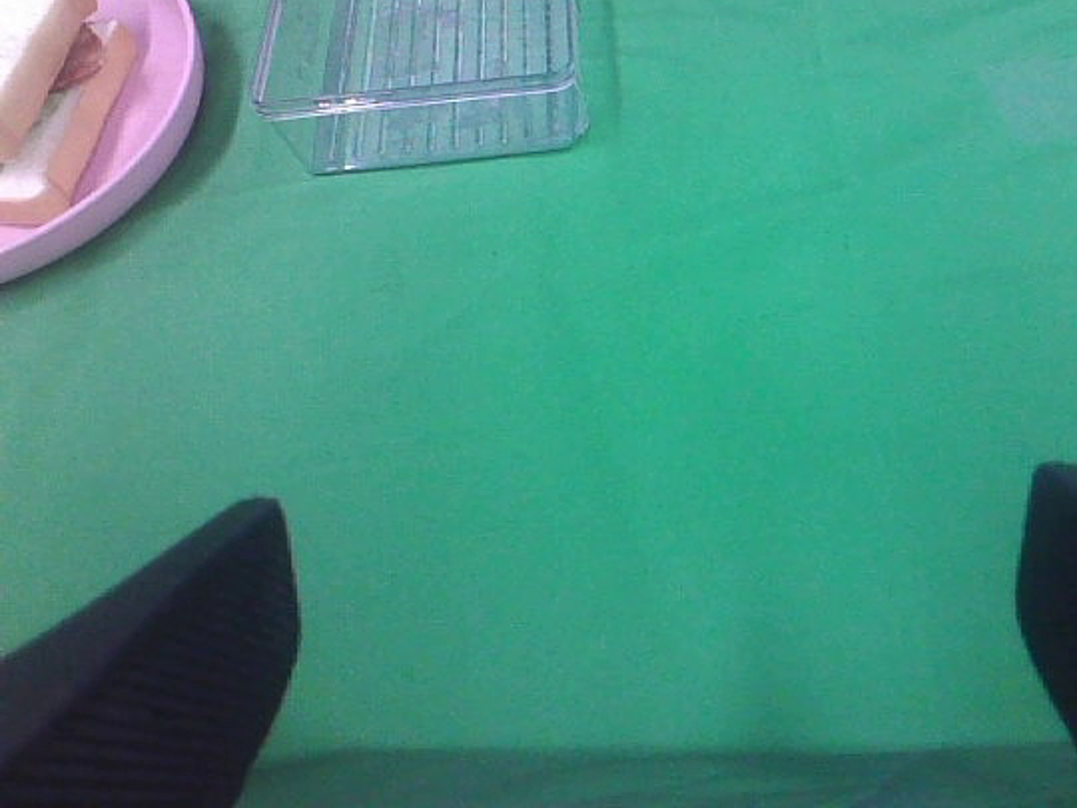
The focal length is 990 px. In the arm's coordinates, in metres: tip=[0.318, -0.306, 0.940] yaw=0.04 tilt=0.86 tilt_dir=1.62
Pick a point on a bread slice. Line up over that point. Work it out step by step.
Bread slice: at (36, 180)
Where the gripper would land: (630, 723)
Offset right in the image: about -0.243 m
Offset up in the image: about 0.210 m
Image right, in the arm's axes = (cos(yaw), sin(yaw)) = (cos(0.04), sin(0.04)) = (0.999, 0.040)
Image up, in the arm's axes = (-sin(yaw), cos(yaw)) = (-0.040, 0.999)
Move = offset right * image right + offset up * image up = -0.243 * (0.999, 0.040) + 0.210 * (-0.040, 0.999) = (-0.251, 0.200) m
Goal = tip + move = (0.318, -0.306) + (-0.251, 0.200) = (0.067, -0.106) m
Distance to move = sqrt((-0.251)^2 + 0.200^2) = 0.321 m
Lined up already (within 0.02 m)? 0.321 >= 0.02, so no
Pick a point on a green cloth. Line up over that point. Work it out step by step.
Green cloth: at (649, 427)
Where the gripper would land: (630, 723)
Offset right in the image: about 0.008 m
Offset up in the image: about 0.098 m
Image right, in the arm's axes = (cos(yaw), sin(yaw)) = (cos(0.04), sin(0.04)) = (0.999, 0.040)
Image up, in the arm's axes = (-sin(yaw), cos(yaw)) = (-0.040, 0.999)
Move = offset right * image right + offset up * image up = 0.008 * (0.999, 0.040) + 0.098 * (-0.040, 0.999) = (0.004, 0.098) m
Goal = tip + move = (0.318, -0.306) + (0.004, 0.098) = (0.322, -0.208) m
Distance to move = sqrt(0.004^2 + 0.098^2) = 0.098 m
Lined up already (within 0.02 m)? 0.098 >= 0.02, so no
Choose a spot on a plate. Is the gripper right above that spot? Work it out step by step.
Plate: at (152, 114)
Where the gripper would land: (630, 723)
Offset right in the image: about -0.216 m
Offset up in the image: about 0.261 m
Image right, in the arm's axes = (cos(yaw), sin(yaw)) = (cos(0.04), sin(0.04)) = (0.999, 0.040)
Image up, in the arm's axes = (-sin(yaw), cos(yaw)) = (-0.040, 0.999)
Move = offset right * image right + offset up * image up = -0.216 * (0.999, 0.040) + 0.261 * (-0.040, 0.999) = (-0.226, 0.252) m
Goal = tip + move = (0.318, -0.306) + (-0.226, 0.252) = (0.092, -0.054) m
Distance to move = sqrt((-0.226)^2 + 0.252^2) = 0.338 m
Lined up (within 0.02 m)? 0.338 >= 0.02, so no
